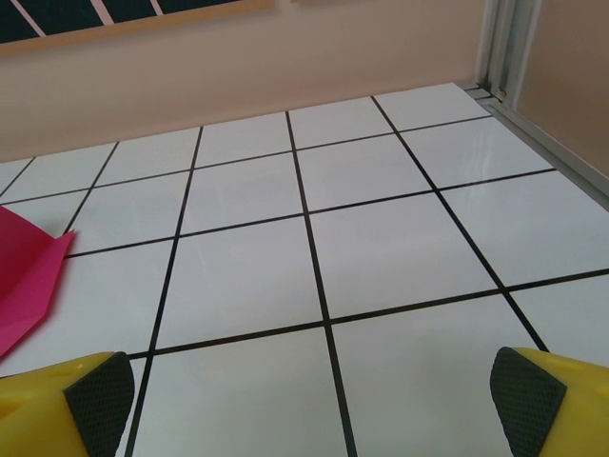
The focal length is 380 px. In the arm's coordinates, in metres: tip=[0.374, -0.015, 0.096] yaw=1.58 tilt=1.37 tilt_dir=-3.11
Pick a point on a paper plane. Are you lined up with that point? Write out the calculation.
Paper plane: pixel (28, 278)
Where the gripper would land, going straight down: below the picture
Error right in the picture ≈ -0.215 m
Error up in the picture ≈ 0.141 m
Picture right, in the arm's axes = (cos(yaw), sin(yaw)) = (cos(1.58), sin(1.58)) = (-0.009, 1.000)
Picture up, in the arm's axes = (-sin(yaw), cos(yaw)) = (-1.000, -0.009)
Move = error right × picture right + error up × picture up = -0.215 × (-0.009, 1.000) + 0.141 × (-1.000, -0.009) = (-0.139, -0.216) m
New position = tip + move = (0.374, -0.015) + (-0.139, -0.216) = (0.235, -0.231) m
Length of the move = √((-0.139)² + (-0.216)²) = 0.257 m
Lined up (within 0.02 m)? 0.257 ≥ 0.02, so no
